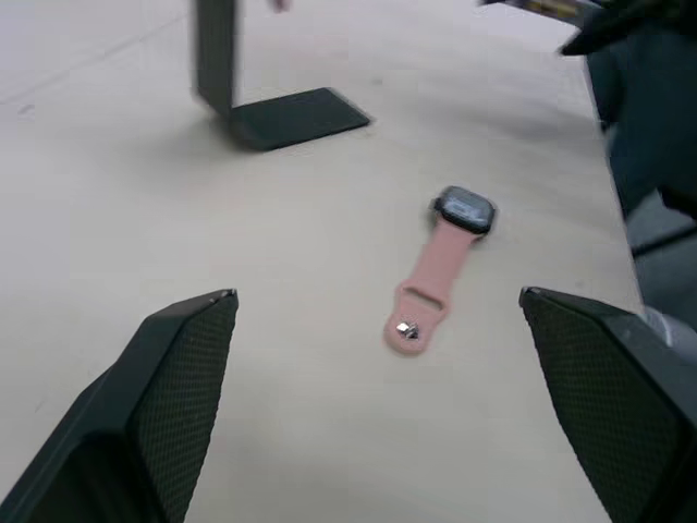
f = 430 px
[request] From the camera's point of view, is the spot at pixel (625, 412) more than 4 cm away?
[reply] Yes.
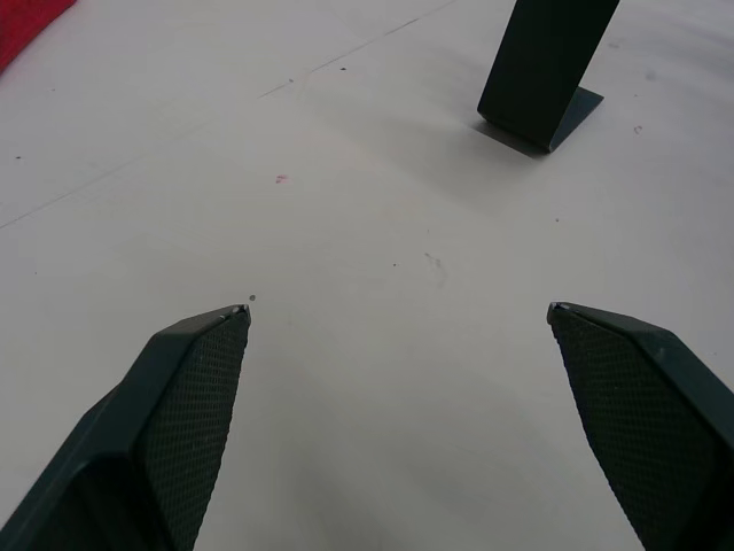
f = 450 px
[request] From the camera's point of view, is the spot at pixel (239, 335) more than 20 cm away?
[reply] No.
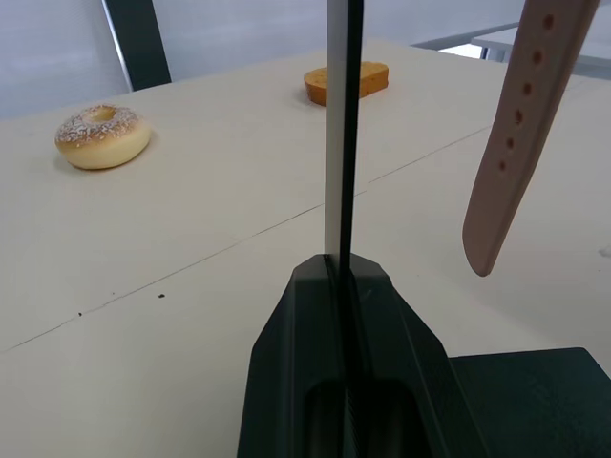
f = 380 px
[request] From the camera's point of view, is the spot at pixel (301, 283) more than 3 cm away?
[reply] Yes.
